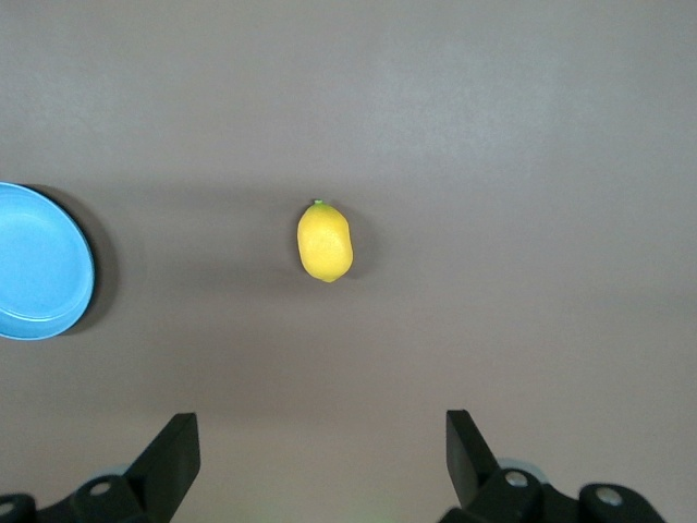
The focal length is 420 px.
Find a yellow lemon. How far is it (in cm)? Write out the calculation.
Position in the image: (325, 242)
Edge pixels: (318, 199), (330, 282)
Apparent size = √((330 − 318)² + (282 − 199)²) = 84 px
Physical size ≈ 9.6 cm
Distance = focal length × physical size ÷ apparent size = 420 × 9.6 ÷ 84 = 48.0 cm
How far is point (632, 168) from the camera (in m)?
0.478
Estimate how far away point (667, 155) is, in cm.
47.3
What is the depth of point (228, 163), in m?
0.493
